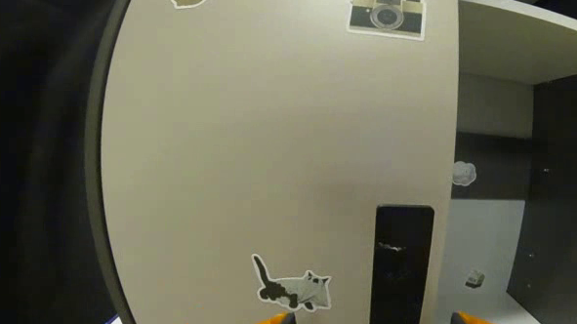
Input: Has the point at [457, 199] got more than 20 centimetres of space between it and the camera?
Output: yes
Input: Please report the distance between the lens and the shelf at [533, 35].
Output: 21.1 centimetres
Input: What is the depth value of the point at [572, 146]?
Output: 29.4 centimetres
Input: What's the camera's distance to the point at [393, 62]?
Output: 17.2 centimetres
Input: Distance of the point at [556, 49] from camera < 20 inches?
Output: yes
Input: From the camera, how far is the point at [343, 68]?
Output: 17.8 centimetres
